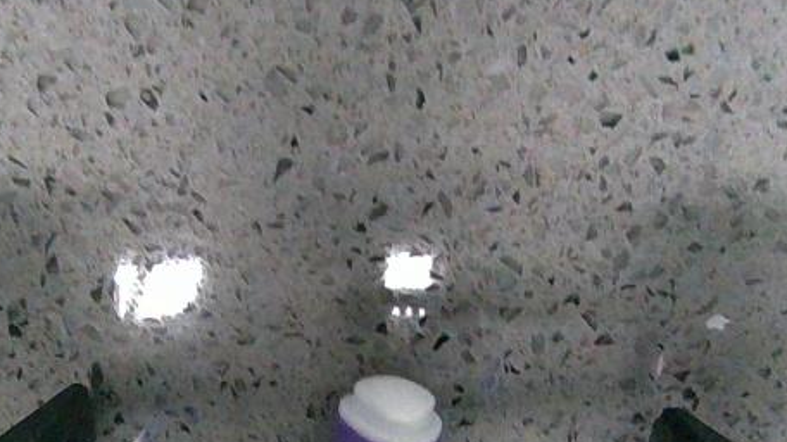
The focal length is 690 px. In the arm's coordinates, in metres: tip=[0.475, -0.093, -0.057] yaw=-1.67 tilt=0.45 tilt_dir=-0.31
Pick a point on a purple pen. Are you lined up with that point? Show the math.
Purple pen: at (390, 425)
Spot straight below the gripper: (363, 412)
Error right in the image ~ 0.003 m
Error up in the image ~ 0.001 m
Image right, in the arm's axes = (cos(yaw), sin(yaw)) = (cos(-1.67), sin(-1.67)) = (-0.099, -0.995)
Image up, in the arm's axes = (-sin(yaw), cos(yaw)) = (0.995, -0.099)
Move = error right * image right + error up * image up = 0.003 * (-0.099, -0.995) + 0.001 * (0.995, -0.099) = (0.001, -0.003) m
New position = tip + move = (0.475, -0.093) + (0.001, -0.003) = (0.476, -0.096) m
Distance to move = sqrt(0.001**2 + (-0.003)**2) = 0.003 m
Lined up (within 0.02 m)? 0.003 < 0.02, so yes
